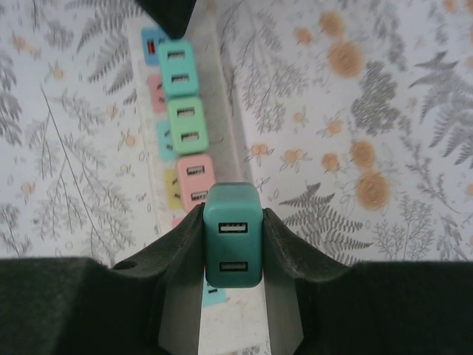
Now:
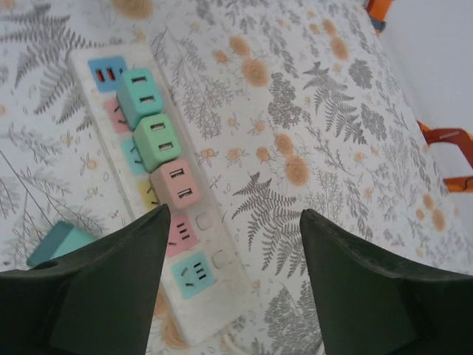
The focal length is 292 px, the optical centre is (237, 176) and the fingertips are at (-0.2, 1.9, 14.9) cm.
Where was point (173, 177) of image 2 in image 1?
[190, 174]
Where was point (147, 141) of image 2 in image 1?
[171, 127]
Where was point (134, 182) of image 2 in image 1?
[161, 169]
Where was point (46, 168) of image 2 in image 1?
[87, 137]
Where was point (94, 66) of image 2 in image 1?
[147, 35]
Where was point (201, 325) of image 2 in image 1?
[202, 343]
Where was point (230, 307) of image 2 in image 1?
[239, 334]
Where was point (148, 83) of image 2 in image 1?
[186, 60]
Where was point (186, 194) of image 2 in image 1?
[202, 196]
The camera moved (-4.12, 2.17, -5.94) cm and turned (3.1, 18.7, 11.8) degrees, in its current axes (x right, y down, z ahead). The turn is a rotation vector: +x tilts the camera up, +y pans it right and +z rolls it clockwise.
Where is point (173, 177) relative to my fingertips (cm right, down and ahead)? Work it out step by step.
In image 1: (190, 174)
Lens distortion: small
Without the rotation = (190, 174) rotated by (-3.1, -18.7, -11.8) degrees = (86, 212)
Parallax in x = 86 - 173 = -87 px
Pixels from centre = 86 - 237 = -151 px
Depth = (focal length * move right - pixels from centre * move ahead) / parallax = (292 * (-4.12) - (-151) * (-5.94)) / (-87) = (-1203.04 - 896.94) / (-87) = -2099.98 / (-87) = 24.1 cm
Right of the camera = (x - centre x) * depth / focal length = (173 - 237) * 24.1 / 292 = -5.3 cm
Down from the camera = (y - centre y) * depth / focal length = (177 - 176) * 24.1 / 292 = 0.1 cm
Offset = (right, down, depth) - fingertips = (-5.3, 0.1, 24.1) - (-0.2, 1.9, 14.9) = (-5.1, -1.8, 9.2) cm
Between the fingers? no
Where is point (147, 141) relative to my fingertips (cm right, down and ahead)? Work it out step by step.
In image 1: (171, 127)
Lens distortion: small
Without the rotation = (171, 127) rotated by (-3.1, -18.7, -11.8) degrees = (51, 164)
Parallax in x = 51 - 147 = -96 px
Pixels from centre = 51 - 237 = -186 px
Depth = (focal length * move right - pixels from centre * move ahead) / parallax = (292 * (-4.12) - (-186) * (-5.94)) / (-96) = (-1203.04 - 1104.84) / (-96) = -2307.88 / (-96) = 24.0 cm
Right of the camera = (x - centre x) * depth / focal length = (147 - 237) * 24.0 / 292 = -7.4 cm
Down from the camera = (y - centre y) * depth / focal length = (141 - 176) * 24.0 / 292 = -2.9 cm
Offset = (right, down, depth) - fingertips = (-7.4, -2.9, 24.0) - (-0.2, 1.9, 14.9) = (-7.2, -4.8, 9.1) cm
Between the fingers? no
